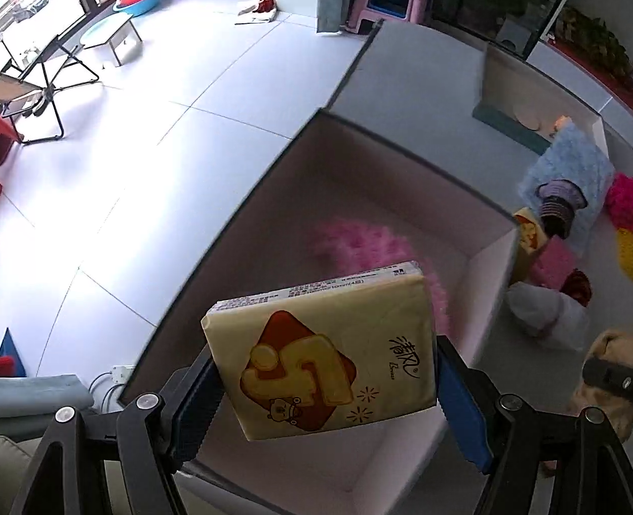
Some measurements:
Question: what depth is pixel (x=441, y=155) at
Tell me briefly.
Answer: Looks like 33.8 cm.

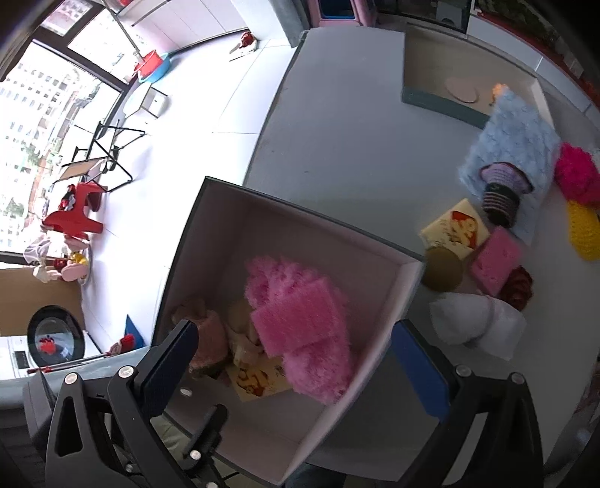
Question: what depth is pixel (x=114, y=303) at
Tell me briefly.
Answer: Looks like 113.1 cm.

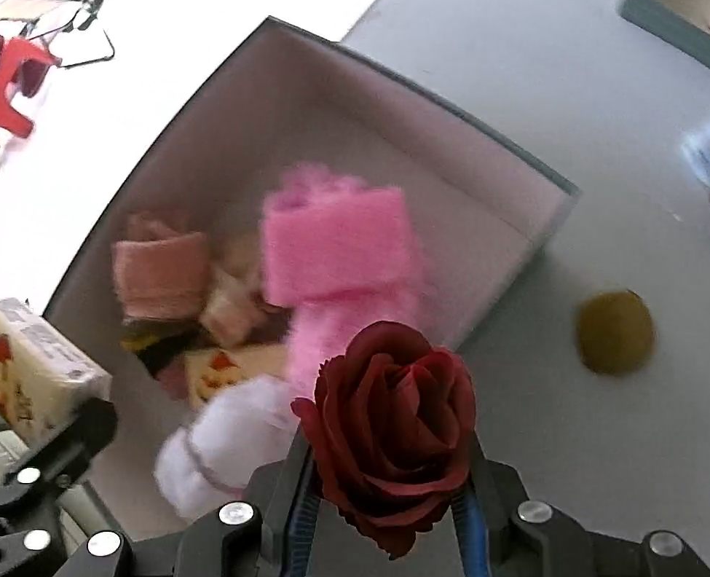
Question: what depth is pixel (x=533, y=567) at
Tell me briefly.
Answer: Looks like 6.2 cm.

